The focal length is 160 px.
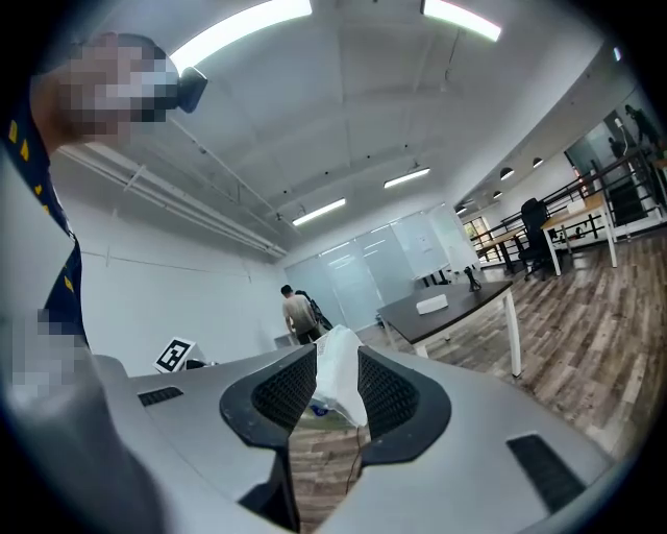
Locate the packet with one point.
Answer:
(339, 370)

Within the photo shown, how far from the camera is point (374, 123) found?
7.467 ft

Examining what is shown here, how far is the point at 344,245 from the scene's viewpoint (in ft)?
13.52

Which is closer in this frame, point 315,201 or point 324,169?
point 324,169

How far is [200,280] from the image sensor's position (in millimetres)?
1811

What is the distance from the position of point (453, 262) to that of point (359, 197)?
12.475ft

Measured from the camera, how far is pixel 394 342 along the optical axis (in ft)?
5.70

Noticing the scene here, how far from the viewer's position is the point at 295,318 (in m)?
2.34

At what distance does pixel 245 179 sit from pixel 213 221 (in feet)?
3.96

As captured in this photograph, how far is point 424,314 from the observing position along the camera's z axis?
0.97 meters

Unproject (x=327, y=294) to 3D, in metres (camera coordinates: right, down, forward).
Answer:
(-0.199, 0.677, 4.021)

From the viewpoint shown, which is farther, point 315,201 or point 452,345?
point 315,201

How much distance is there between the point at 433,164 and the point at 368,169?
7.158ft

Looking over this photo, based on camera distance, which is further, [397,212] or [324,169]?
[397,212]

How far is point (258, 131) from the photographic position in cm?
175.9

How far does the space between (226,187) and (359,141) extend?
2710mm

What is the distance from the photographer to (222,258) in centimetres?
242.4

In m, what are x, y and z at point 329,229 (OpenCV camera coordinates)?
(-0.153, -1.049, 4.202)
